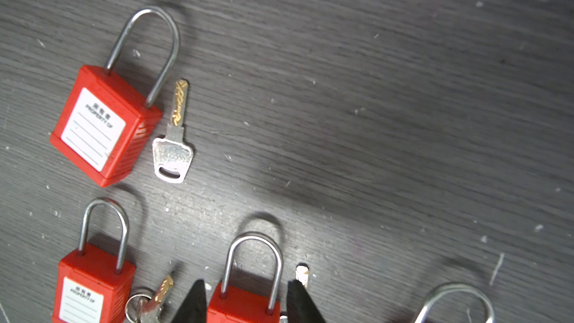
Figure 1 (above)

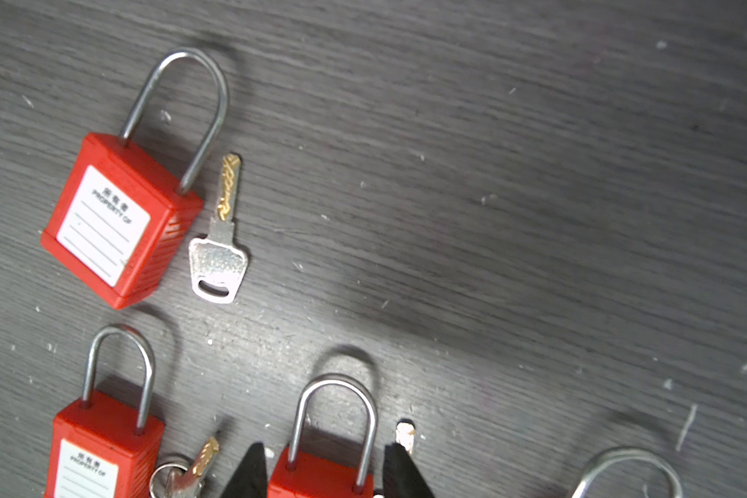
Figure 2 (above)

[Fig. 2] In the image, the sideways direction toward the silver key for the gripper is left.
